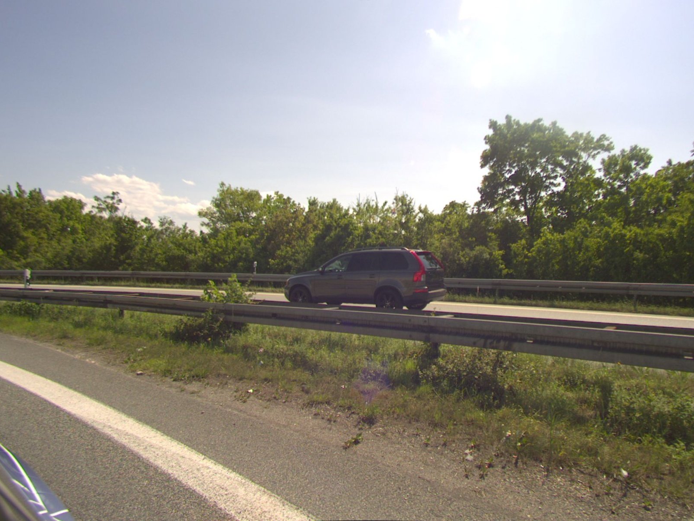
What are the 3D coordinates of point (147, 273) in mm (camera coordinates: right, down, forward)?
(-10870, 684, 24264)

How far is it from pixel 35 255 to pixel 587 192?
125 ft

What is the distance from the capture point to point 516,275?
16.1 metres

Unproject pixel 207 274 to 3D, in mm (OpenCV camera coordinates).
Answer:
(-7910, 745, 25169)

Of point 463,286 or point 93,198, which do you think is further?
point 93,198

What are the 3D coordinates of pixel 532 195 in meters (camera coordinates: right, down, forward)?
(9.65, -3.27, 22.00)

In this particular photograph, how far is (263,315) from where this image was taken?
710 cm

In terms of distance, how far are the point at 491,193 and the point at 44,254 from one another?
3152cm

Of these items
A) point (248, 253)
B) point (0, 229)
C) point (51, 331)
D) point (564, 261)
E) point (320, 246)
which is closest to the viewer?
point (51, 331)

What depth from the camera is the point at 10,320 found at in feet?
35.8

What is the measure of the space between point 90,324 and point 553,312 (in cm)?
1148

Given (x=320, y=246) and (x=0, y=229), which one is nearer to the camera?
(x=320, y=246)

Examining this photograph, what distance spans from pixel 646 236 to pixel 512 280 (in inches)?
182

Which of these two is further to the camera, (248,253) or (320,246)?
(248,253)

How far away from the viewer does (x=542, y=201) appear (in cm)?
2444

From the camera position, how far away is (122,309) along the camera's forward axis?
376 inches

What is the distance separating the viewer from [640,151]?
17.2m

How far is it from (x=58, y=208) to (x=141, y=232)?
16851 mm

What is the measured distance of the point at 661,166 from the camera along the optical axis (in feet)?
60.8

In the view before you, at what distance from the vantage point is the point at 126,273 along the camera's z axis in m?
24.9

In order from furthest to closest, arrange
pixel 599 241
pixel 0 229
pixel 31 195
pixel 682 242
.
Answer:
pixel 31 195 → pixel 0 229 → pixel 599 241 → pixel 682 242

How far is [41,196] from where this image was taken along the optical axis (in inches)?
1550

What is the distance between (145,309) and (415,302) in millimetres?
5989
